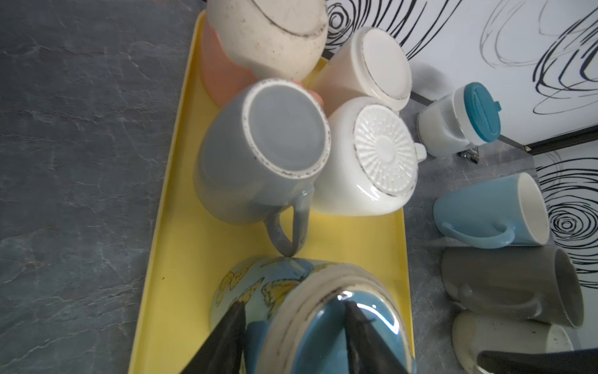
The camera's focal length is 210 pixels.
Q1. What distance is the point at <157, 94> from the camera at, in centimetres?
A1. Around 18.0 cm.

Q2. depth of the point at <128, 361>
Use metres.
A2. Around 0.139 m.

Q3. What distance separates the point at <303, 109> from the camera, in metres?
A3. Around 0.118 m.

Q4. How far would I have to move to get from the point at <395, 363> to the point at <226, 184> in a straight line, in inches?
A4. Around 4.1 in.

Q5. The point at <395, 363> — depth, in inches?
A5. Around 2.4 in.

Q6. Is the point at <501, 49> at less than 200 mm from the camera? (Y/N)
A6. N.

